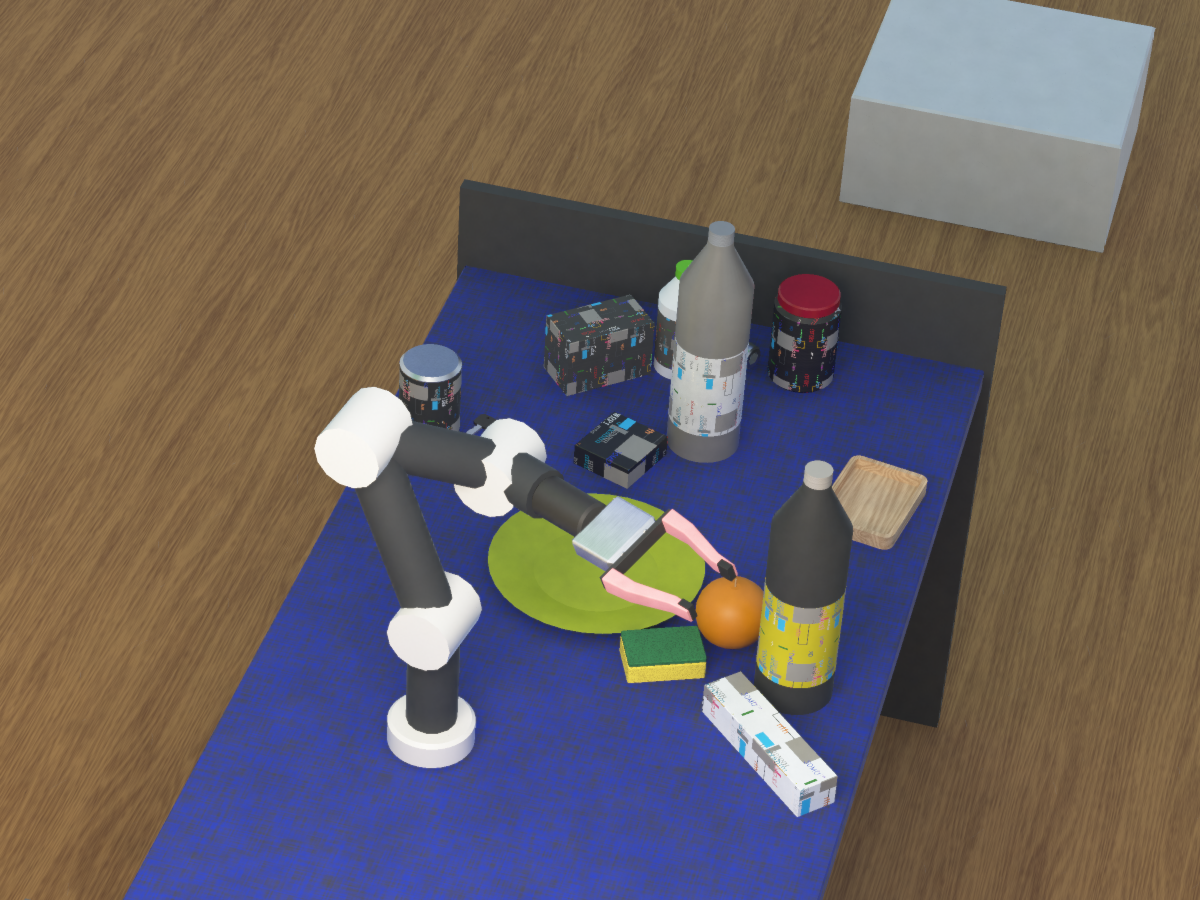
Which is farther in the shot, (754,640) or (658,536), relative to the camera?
(754,640)

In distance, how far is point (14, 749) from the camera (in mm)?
4535

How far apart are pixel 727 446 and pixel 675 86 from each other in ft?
6.269

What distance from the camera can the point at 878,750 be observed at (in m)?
4.624

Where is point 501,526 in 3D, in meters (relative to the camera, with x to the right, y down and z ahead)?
(-0.114, 0.089, 3.974)

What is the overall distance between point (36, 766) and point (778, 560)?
51.17 inches

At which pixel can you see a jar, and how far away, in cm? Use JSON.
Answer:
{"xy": [804, 333], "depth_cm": 417.3}

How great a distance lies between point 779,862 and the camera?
3.591 metres

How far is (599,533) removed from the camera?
3492mm

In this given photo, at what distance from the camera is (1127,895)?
4.433 metres

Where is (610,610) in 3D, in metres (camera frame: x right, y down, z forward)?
(0.012, 0.182, 3.888)

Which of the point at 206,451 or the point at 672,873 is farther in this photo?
the point at 206,451

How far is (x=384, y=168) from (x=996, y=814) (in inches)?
67.75

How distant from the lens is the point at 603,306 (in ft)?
13.847

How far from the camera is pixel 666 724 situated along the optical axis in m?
3.749

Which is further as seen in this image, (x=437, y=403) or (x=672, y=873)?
(x=437, y=403)

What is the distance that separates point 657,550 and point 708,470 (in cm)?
17.4

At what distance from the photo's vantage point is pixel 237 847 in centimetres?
356.5
